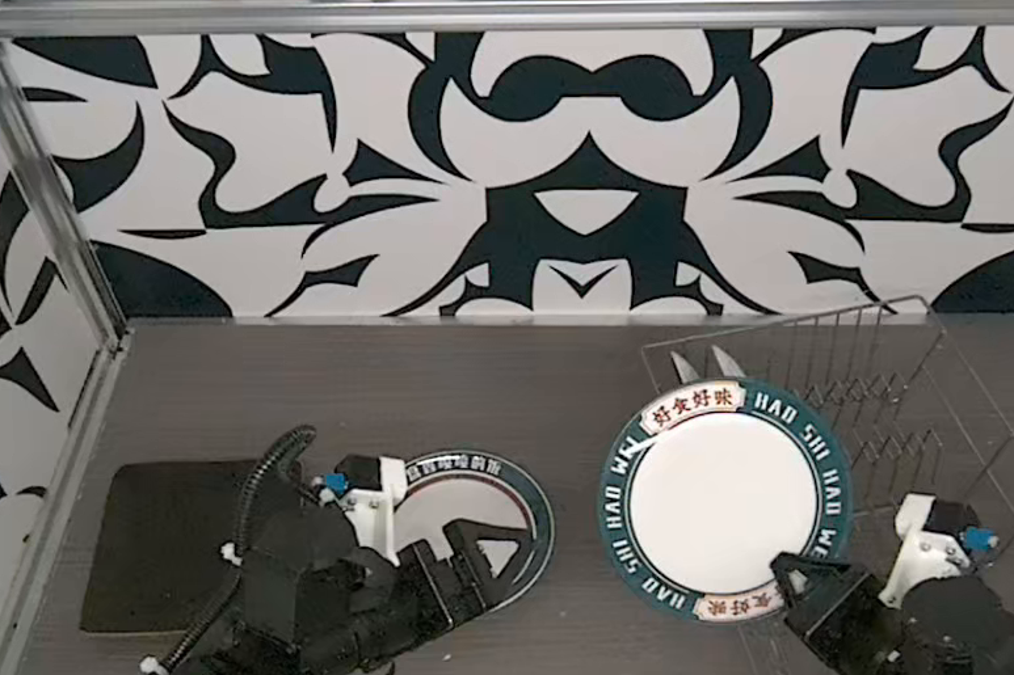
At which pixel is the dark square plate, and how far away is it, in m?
(134, 501), 1.049 m
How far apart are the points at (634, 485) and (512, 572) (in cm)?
15.5
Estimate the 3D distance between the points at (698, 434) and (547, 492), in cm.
27.6
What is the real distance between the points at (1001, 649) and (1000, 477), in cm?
52.2
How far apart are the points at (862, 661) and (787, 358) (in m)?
0.52
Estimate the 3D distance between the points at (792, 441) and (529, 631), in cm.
34.2
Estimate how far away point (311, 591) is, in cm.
58.5
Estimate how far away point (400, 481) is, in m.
0.75
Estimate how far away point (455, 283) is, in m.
1.25
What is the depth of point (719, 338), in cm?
109.0
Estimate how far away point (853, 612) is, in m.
0.67
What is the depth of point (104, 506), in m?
1.05
